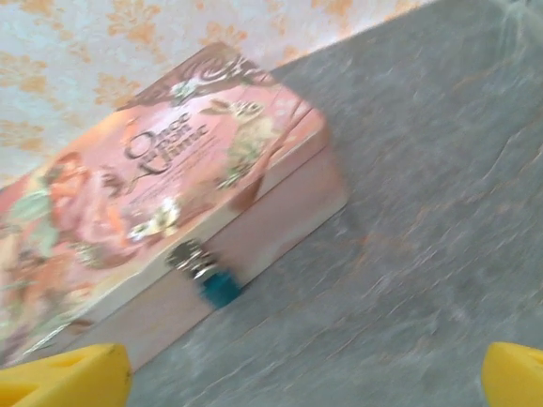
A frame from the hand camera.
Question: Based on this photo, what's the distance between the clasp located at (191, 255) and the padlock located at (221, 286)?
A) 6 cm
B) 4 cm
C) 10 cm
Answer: B) 4 cm

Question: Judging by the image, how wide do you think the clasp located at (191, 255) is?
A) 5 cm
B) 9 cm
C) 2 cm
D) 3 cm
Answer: C) 2 cm

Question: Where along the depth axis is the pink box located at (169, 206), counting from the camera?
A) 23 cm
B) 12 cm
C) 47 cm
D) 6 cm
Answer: A) 23 cm

